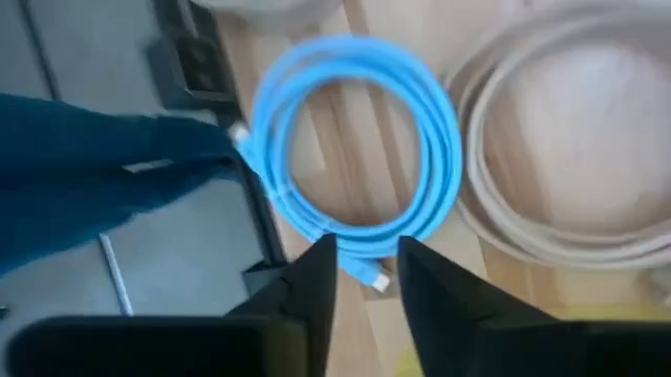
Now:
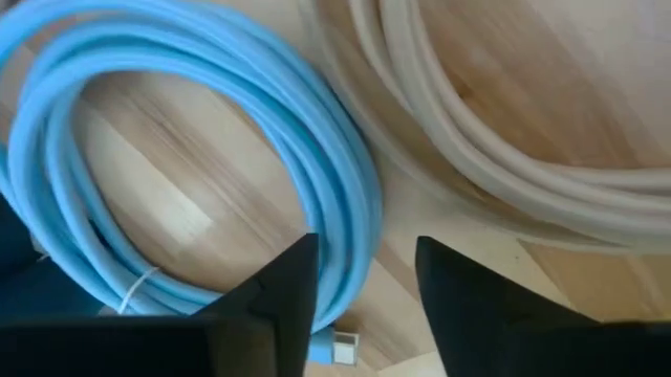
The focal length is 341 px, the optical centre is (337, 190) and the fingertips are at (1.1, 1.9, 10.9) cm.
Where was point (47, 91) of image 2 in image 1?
[304, 82]
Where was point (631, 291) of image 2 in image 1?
[518, 278]
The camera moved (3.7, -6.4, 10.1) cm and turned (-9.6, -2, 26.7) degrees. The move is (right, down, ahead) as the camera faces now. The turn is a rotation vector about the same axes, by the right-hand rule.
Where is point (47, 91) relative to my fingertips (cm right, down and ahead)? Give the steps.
Match in image 1: (304, 82)
Lens distortion: small
Corrected for the turn = (304, 82) rotated by (9.6, 2, -26.7) degrees = (253, 44)
Disparity in x = 253 - 47 = 206 px
Pixels from centre = 253 - 337 = -84 px
Depth = (focal length * move right - pixels from centre * move ahead) / disparity = (341 * 3.7 - (-84) * 10.1) / 206 = (1261.7 - (-848.4)) / 206 = 2110.1 / 206 = 10.2 cm
Right of the camera = (x - centre x) * depth / focal length = (47 - 337) * 10.2 / 341 = -8.7 cm
Down from the camera = (y - centre y) * depth / focal length = (91 - 190) * 10.2 / 341 = -3.0 cm
Offset = (right, down, depth) - fingertips = (-8.7, -3.0, 10.2) - (1.1, 1.9, 10.9) = (-9.8, -4.9, -0.7) cm
Would the fingertips close on that exact spot? no
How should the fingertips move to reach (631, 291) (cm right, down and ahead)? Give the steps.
Match in image 1: (518, 278)
Lens distortion: small
Corrected for the turn = (518, 278) rotated by (9.6, 2, -26.7) degrees = (539, 129)
Disparity in y = 129 - 291 = -162 px
Pixels from centre = 129 - 190 = -61 px
Depth = (focal length * move down - pixels from centre * move ahead) / disparity = (341 * (-6.4) - (-61) * 10.1) / (-162) = (-2182.4 - (-616.1)) / (-162) = -1566.3 / (-162) = 9.7 cm
Right of the camera = (x - centre x) * depth / focal length = (631 - 337) * 9.7 / 341 = 8.4 cm
Down from the camera = (y - centre y) * depth / focal length = (291 - 190) * 9.7 / 341 = 2.9 cm
Offset = (right, down, depth) - fingertips = (8.4, 2.9, 9.7) - (1.1, 1.9, 10.9) = (7.3, 1.0, -1.2) cm
Would the fingertips close on that exact spot? no
